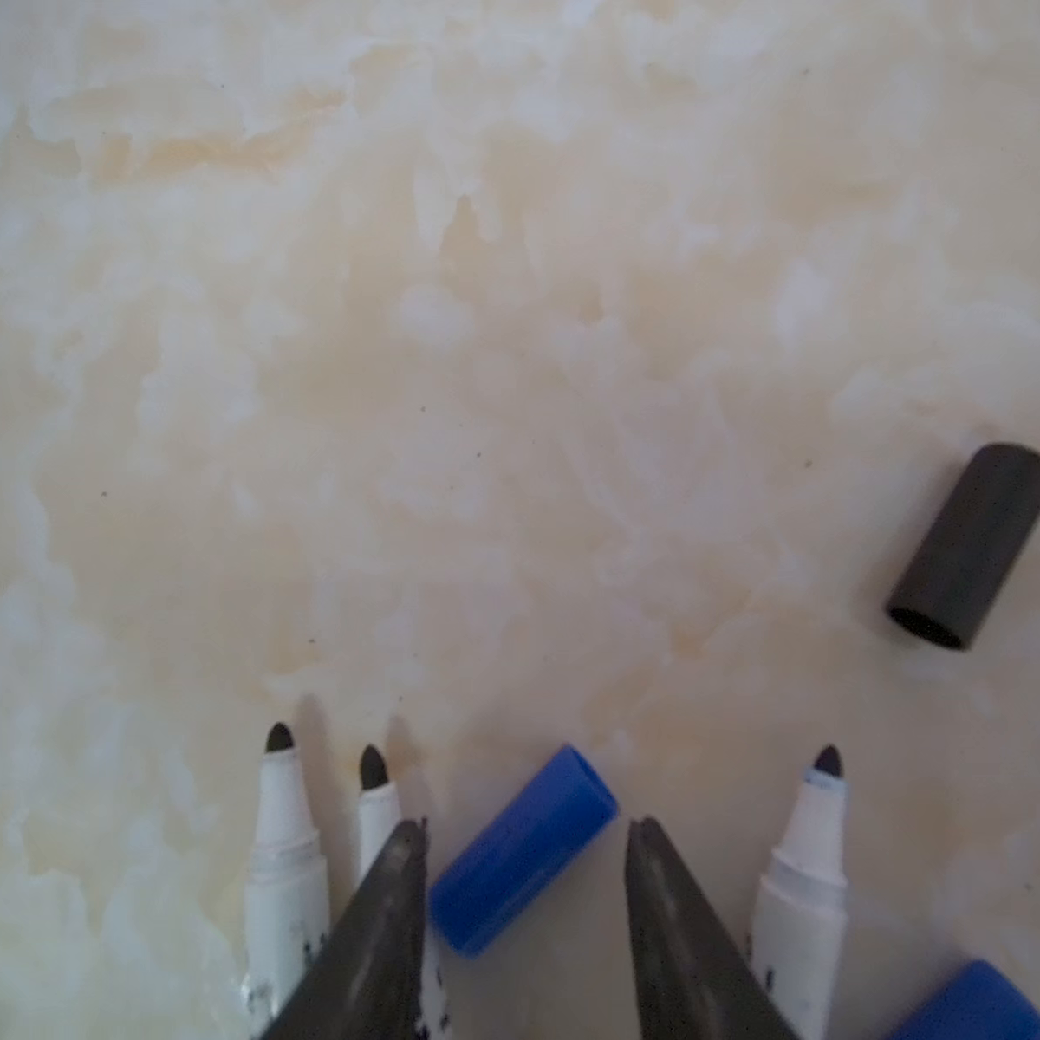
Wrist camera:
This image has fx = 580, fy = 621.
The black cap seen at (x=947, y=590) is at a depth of 10 centimetres.
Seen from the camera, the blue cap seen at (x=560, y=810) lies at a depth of 10 centimetres.
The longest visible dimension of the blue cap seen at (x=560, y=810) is 4 centimetres.
